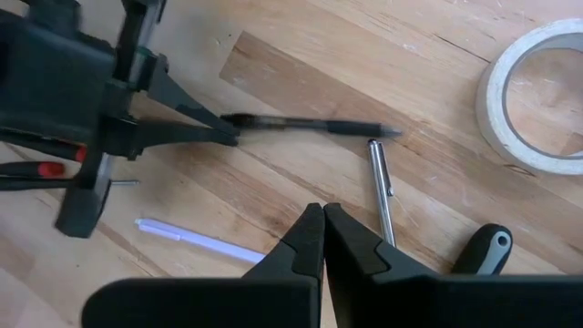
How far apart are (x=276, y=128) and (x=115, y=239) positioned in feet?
0.587

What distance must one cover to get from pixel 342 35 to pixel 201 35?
0.389ft

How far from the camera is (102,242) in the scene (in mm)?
268

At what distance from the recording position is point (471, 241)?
208mm

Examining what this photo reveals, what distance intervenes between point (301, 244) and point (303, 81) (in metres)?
0.185

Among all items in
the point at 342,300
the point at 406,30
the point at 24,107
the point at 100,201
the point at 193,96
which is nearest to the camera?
the point at 342,300

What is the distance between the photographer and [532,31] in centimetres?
19.2

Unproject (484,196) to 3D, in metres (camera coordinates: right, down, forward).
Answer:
(0.137, 0.023, 0.215)

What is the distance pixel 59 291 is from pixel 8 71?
250 mm

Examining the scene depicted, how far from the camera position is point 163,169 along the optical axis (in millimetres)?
257

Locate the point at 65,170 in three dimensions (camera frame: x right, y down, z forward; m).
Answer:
(-0.216, 0.006, 0.272)

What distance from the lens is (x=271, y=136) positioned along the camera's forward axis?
241 mm

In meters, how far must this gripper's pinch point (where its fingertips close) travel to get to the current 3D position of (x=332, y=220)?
0.022

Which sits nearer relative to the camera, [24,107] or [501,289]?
[501,289]

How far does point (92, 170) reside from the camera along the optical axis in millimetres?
190

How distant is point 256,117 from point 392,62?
11.4 cm

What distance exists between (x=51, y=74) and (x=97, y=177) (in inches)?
3.33

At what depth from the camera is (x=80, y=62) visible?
0.420 feet

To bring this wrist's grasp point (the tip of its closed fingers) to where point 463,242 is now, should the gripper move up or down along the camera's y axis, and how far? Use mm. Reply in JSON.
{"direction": "down", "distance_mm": 39}

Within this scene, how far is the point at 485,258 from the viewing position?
0.641ft

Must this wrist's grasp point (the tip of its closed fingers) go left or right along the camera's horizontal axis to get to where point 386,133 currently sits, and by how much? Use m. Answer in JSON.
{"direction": "right", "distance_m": 0.058}

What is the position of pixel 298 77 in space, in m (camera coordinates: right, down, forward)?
(0.001, -0.069, 0.237)

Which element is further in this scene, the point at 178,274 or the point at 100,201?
the point at 178,274

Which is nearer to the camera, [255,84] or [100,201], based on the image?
[100,201]

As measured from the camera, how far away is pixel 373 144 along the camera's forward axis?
223mm

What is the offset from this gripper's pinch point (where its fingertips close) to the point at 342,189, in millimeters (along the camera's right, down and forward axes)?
(25, 1, 122)

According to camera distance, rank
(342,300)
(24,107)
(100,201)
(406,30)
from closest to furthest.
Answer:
1. (342,300)
2. (24,107)
3. (100,201)
4. (406,30)
